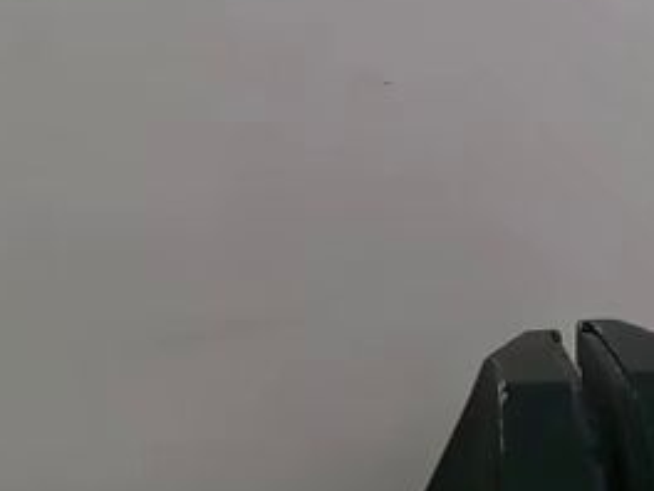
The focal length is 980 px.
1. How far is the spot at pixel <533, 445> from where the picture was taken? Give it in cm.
about 7.1 centimetres
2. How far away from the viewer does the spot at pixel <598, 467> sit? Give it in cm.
about 7.1 centimetres
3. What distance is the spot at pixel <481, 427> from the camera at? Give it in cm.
about 7.8 centimetres
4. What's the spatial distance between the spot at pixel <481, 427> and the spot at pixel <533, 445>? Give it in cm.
about 0.7 centimetres
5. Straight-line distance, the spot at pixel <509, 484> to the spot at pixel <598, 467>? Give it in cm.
about 0.8 centimetres
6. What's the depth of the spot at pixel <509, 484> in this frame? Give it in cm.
about 6.8 centimetres
